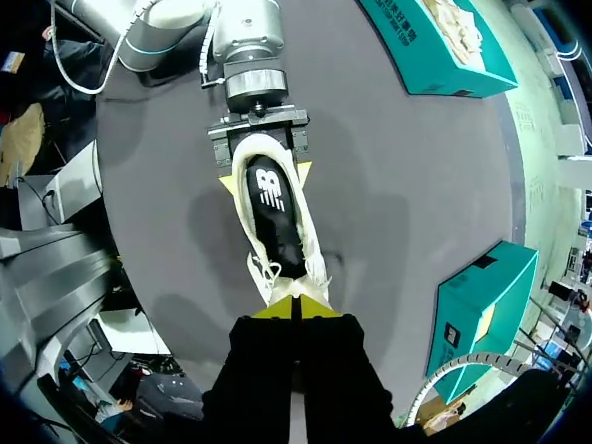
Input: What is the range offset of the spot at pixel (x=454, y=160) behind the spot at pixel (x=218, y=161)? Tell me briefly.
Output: Looks like 8.3 centimetres.
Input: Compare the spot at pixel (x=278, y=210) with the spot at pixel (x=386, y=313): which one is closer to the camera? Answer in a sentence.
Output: That would be the spot at pixel (x=278, y=210).
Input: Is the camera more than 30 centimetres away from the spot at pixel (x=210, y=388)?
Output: yep
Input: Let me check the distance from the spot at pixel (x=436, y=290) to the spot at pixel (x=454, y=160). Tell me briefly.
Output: Roughly 28.4 centimetres.
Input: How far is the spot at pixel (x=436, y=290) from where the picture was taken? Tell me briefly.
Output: 37.8 centimetres.
